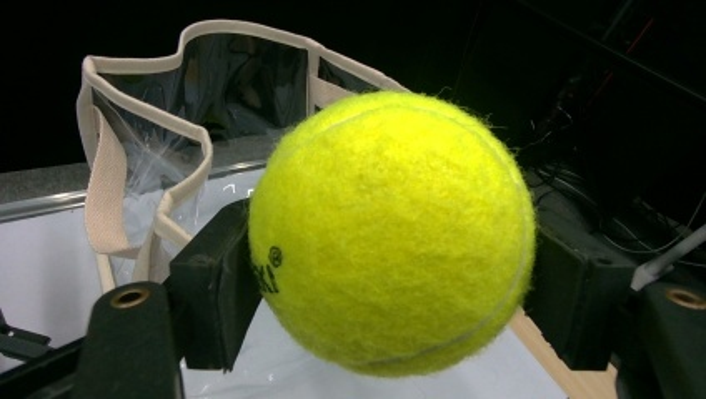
**Question:** Who's closer to the camera, the point at (x=57, y=253) or the tennis ball near (x=392, y=231)?
**Answer:** the tennis ball near (x=392, y=231)

**Question:** what is distance between the tennis ball near (x=392, y=231) and the point at (x=478, y=285)
**Answer:** 0.7 inches

**Question:** Let me know how far beyond the point at (x=390, y=356) the point at (x=233, y=193) sits along the viewing direction.
**Answer:** 15.0 inches

**Question:** Ranking the point at (x=268, y=135) and the point at (x=478, y=285) by distance from the camera, which comes out farther?
**Answer:** the point at (x=268, y=135)

**Question:** How far away from the viewer does the point at (x=388, y=321) sit?
**Answer:** 2.6 inches

**Question:** From where this photo was taken, how far away is the point at (x=223, y=263)?
**Answer:** 2.7 inches

